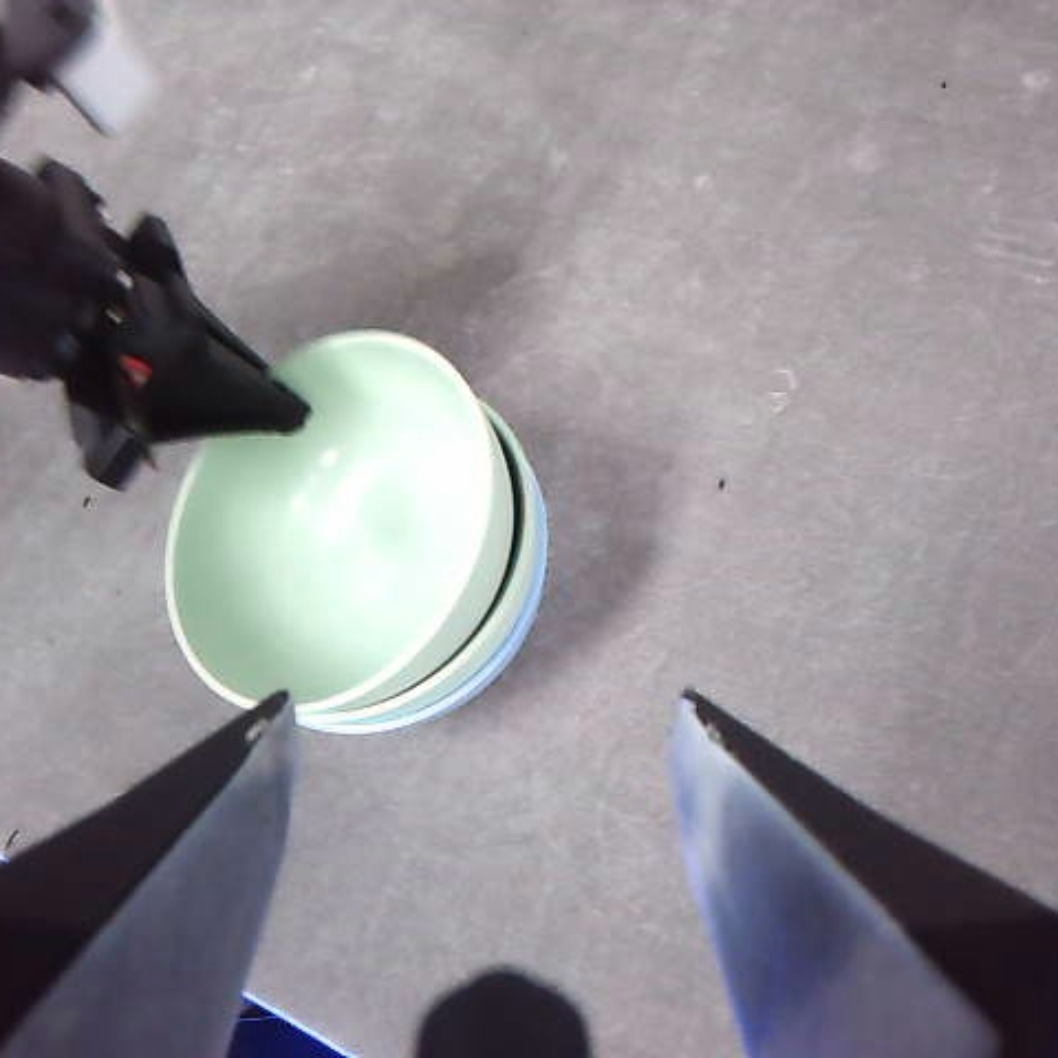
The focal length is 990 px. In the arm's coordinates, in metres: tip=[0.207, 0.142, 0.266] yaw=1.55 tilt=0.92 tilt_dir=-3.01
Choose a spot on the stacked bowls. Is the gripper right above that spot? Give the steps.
Stacked bowls: at (351, 532)
Going straight down, the gripper lands at: (623, 988)
Error right in the picture ≈ -0.096 m
Error up in the picture ≈ 0.163 m
Picture right, in the arm's axes = (cos(yaw), sin(yaw)) = (cos(1.55), sin(1.55)) = (0.021, 1.000)
Picture up, in the arm's axes = (-sin(yaw), cos(yaw)) = (-1.000, 0.021)
Move = error right × picture right + error up × picture up = -0.096 × (0.021, 1.000) + 0.163 × (-1.000, 0.021) = (-0.165, -0.093) m
New position = tip + move = (0.207, 0.142) + (-0.165, -0.093) = (0.042, 0.049) m
Length of the move = √((-0.165)² + (-0.093)²) = 0.189 m
Lined up (within 0.02 m)? 0.189 ≥ 0.02, so no
